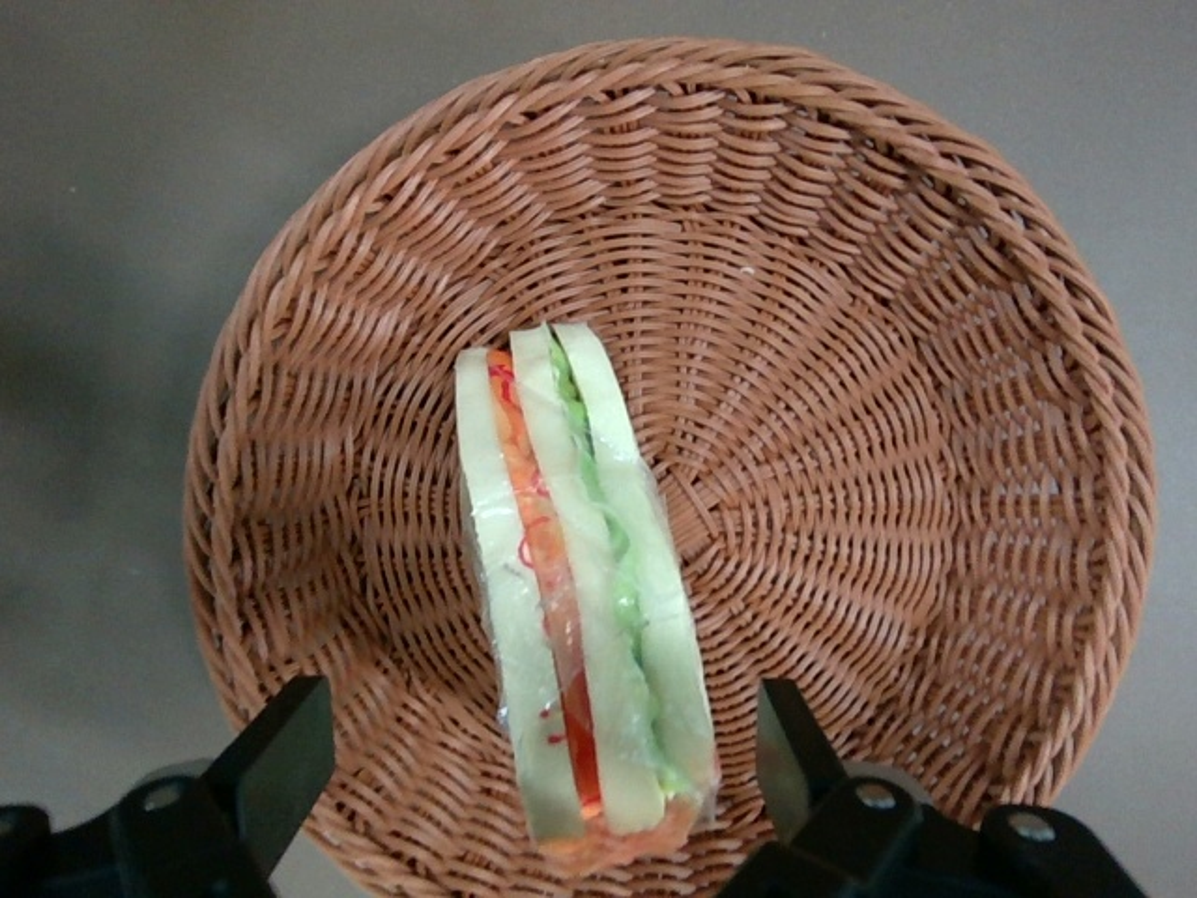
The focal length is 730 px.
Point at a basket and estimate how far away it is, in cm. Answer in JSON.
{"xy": [898, 375], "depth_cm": 25.4}
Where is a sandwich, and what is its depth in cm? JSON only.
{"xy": [582, 599], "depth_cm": 17.9}
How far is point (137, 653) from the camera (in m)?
0.272
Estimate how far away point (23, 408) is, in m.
0.261
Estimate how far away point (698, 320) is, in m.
0.250
